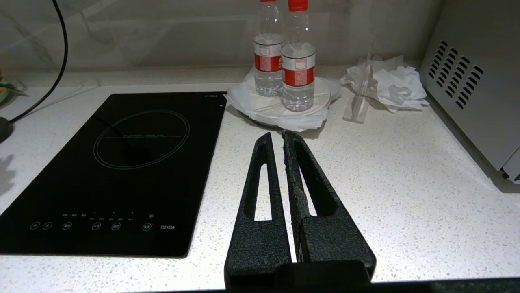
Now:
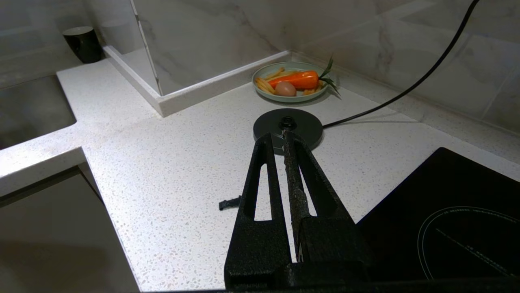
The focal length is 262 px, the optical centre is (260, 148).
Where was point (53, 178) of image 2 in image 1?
out of view
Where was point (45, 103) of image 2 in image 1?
out of view
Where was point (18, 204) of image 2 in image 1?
out of view
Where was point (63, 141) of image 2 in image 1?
out of view
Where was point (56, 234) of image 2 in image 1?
out of view
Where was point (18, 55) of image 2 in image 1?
out of view
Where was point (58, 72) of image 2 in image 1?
out of view
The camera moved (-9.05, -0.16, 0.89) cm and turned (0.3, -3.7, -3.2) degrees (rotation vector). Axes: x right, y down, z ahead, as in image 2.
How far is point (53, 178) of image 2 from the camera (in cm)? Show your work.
Same point in image 1: out of view, so can't triangulate
Depth ≈ 54.4 cm
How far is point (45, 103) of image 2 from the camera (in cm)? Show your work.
Same point in image 1: out of view, so can't triangulate
Depth ≈ 84.9 cm
